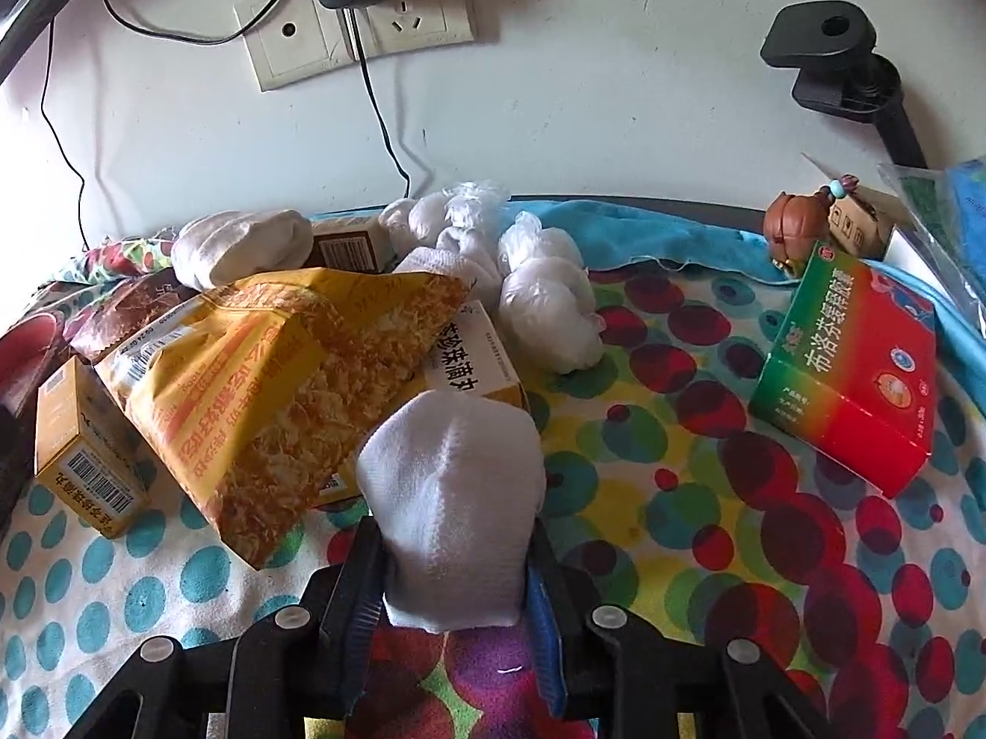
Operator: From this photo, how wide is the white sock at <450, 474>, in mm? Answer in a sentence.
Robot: Side to side, the width of the white sock at <450, 474> is about 37 mm.
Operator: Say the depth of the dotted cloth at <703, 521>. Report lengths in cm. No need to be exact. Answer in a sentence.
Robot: Seen from the camera, the dotted cloth at <703, 521> lies at a depth of 12 cm.
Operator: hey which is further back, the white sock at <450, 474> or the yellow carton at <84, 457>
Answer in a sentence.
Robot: Between the white sock at <450, 474> and the yellow carton at <84, 457>, the object deeper in the scene is the yellow carton.
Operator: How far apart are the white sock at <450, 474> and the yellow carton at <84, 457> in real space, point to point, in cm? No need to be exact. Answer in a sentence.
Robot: The direct distance between the white sock at <450, 474> and the yellow carton at <84, 457> works out to 15 cm.
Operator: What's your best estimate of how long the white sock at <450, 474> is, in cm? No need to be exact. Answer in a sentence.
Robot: The object referred to as the white sock at <450, 474> is roughly 5 cm long.
